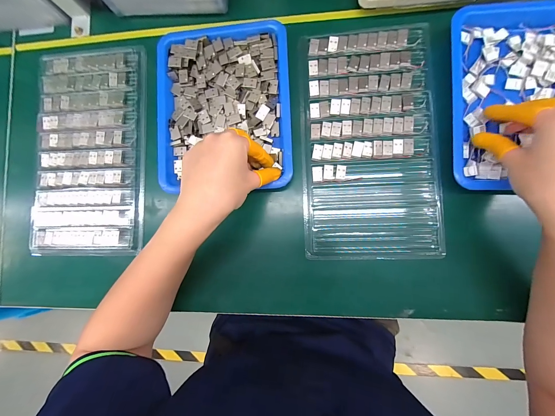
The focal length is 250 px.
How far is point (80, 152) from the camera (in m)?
0.341
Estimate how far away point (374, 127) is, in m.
0.305
